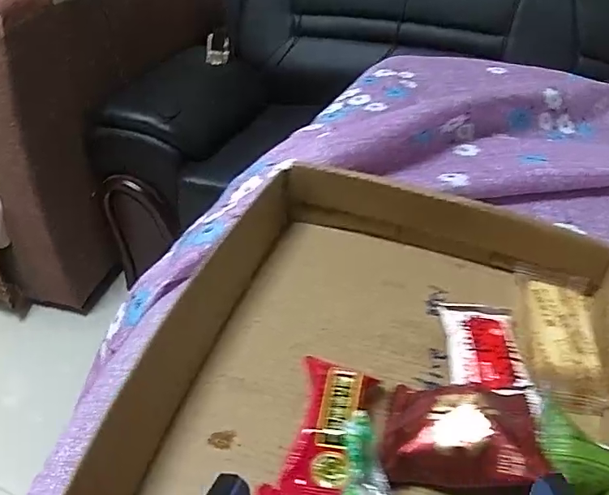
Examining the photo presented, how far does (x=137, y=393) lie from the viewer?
0.18 meters

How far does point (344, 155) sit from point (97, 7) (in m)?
1.06

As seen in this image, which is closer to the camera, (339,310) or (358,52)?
(339,310)

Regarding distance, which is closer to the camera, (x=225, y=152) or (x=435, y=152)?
(x=435, y=152)

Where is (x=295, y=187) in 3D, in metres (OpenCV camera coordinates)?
(-0.006, -0.036, 0.300)

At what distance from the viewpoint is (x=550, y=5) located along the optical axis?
115.5cm

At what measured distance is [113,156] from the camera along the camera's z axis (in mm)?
1191

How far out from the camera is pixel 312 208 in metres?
0.30

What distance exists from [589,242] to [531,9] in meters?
1.22

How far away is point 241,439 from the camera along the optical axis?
0.638ft

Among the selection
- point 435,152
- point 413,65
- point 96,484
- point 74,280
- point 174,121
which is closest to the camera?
point 96,484

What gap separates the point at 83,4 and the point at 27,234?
1.954ft

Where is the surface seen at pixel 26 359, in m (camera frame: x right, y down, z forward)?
(-0.812, 0.271, 1.254)

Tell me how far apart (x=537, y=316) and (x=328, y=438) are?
13.4cm

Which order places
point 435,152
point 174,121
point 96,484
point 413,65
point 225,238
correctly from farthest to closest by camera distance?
point 174,121 → point 413,65 → point 435,152 → point 225,238 → point 96,484

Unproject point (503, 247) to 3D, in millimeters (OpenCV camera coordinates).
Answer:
(113, -3, 272)

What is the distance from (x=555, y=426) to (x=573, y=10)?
138.5 cm

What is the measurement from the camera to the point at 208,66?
1.35m

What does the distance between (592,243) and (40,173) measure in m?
1.17

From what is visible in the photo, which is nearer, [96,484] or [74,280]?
[96,484]

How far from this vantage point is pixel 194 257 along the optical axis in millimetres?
288

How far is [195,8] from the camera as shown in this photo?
143.4 cm

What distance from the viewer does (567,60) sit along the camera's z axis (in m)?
1.18
